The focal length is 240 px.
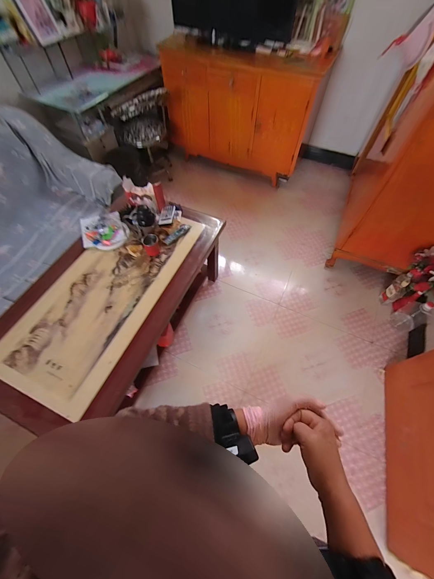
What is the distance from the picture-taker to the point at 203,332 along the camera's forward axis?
54.74 inches

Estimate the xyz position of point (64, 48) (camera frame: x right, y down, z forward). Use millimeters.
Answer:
(-934, -1478, 1455)

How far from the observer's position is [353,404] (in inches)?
49.17

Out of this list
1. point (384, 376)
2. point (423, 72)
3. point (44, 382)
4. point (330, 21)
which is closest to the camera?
point (44, 382)

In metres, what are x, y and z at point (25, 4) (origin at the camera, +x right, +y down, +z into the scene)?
(-1.007, -1.498, 1.248)

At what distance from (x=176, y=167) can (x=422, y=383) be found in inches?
84.02

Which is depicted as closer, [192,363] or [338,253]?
[192,363]

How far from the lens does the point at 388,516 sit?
965 millimetres

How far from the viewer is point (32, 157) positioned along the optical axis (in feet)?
4.358

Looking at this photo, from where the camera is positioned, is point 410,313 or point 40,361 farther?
point 410,313

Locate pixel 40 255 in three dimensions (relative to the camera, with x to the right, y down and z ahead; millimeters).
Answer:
(-934, -183, 1255)

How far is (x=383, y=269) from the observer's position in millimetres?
1459

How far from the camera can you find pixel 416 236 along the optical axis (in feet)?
4.054

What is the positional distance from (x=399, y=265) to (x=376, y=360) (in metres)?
0.568

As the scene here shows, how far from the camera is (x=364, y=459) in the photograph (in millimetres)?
1106

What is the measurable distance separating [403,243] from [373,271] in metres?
0.269

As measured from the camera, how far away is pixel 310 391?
4.196 ft

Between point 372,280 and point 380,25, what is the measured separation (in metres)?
1.529

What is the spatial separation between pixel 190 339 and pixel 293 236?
1060mm

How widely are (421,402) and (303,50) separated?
2.034 metres

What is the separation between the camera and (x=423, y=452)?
0.891 m

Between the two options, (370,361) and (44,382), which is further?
(370,361)

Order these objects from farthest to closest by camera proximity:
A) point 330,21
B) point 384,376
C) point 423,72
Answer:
point 330,21 → point 384,376 → point 423,72
